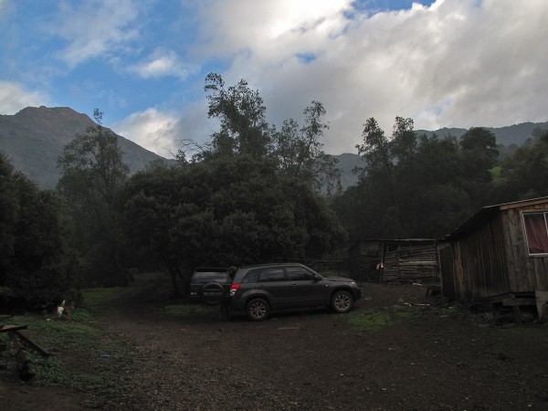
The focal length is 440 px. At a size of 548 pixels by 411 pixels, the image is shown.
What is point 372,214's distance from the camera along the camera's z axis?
4797 cm

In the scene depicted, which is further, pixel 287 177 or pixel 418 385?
pixel 287 177

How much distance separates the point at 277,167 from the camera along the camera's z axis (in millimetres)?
24875

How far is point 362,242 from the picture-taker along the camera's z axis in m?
31.1

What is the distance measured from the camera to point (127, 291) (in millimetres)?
31906

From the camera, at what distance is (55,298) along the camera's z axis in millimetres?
16141

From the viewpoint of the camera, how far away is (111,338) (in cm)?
1116

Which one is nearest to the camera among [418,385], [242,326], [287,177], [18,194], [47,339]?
[418,385]

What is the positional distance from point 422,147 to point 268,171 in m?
29.8

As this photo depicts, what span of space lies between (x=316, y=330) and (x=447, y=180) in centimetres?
4108

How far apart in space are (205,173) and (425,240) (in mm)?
14381

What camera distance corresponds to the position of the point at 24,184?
17.2 m

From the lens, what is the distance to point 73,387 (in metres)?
6.08

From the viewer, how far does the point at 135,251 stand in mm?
23812

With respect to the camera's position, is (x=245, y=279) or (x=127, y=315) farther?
(x=127, y=315)

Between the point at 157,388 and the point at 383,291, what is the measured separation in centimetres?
1617

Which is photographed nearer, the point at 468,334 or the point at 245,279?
the point at 468,334

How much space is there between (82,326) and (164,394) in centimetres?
797

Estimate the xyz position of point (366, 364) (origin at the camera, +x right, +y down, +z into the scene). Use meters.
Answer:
(1.71, 2.94, 8.18)

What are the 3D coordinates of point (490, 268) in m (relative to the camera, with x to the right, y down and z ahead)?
(6.01, 1.76, 12.27)

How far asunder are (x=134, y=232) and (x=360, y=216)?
3166 centimetres

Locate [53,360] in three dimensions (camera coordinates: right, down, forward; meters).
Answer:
(-3.60, 2.52, 7.23)

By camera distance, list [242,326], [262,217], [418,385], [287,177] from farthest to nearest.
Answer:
[287,177] → [262,217] → [242,326] → [418,385]
